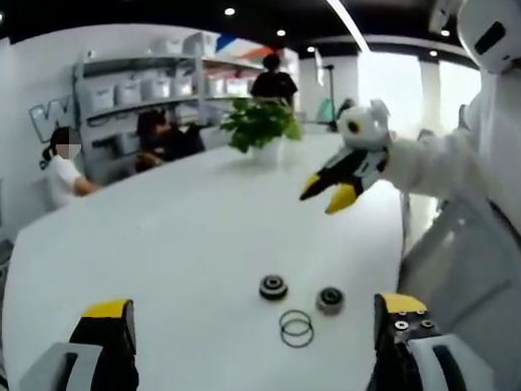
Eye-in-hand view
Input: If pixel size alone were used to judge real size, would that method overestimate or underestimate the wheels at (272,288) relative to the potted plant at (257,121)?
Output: Overestimate
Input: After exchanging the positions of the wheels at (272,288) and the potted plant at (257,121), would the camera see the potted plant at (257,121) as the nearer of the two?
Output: Yes
